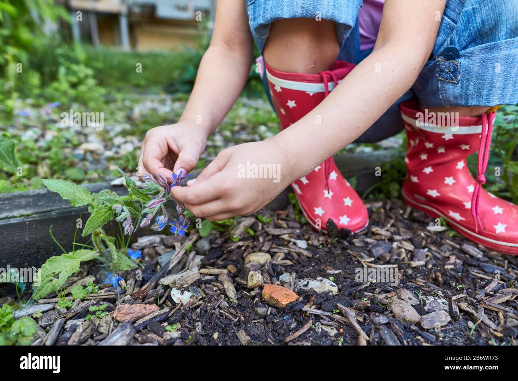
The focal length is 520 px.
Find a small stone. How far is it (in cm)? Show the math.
Location: (134, 311)
Edge pixels: (113, 315), (158, 308)
Apparent span = √((158 − 113)² + (315 − 308)²) = 46 px
Physical span ≈ 4.5 cm
Depth = focal length × physical span ÷ apparent span = 520 × 4.5 ÷ 46 = 50.9 cm
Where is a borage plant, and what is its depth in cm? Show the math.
Location: (107, 211)
Edge pixels: (34, 287), (185, 177)
Apparent span = √((185 − 34)² + (287 − 177)²) = 187 px
Physical span ≈ 19.6 cm
Depth = focal length × physical span ÷ apparent span = 520 × 19.6 ÷ 187 = 54.5 cm
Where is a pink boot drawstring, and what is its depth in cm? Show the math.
Location: (481, 165)
Edge pixels: (475, 232), (489, 113)
Apparent span = √((489 − 475)² + (232 − 113)²) = 120 px
Physical span ≈ 14.2 cm
Depth = focal length × physical span ÷ apparent span = 520 × 14.2 ÷ 120 = 61.5 cm
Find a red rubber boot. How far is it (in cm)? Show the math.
Location: (326, 175)
Edge pixels: (297, 73), (338, 227)
Apparent span = √((338 − 297)² + (227 − 73)²) = 159 px
Physical span ≈ 20.3 cm
Depth = focal length × physical span ÷ apparent span = 520 × 20.3 ÷ 159 = 66.4 cm
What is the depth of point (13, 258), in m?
0.59
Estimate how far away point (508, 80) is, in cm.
55.8
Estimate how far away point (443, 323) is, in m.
0.51
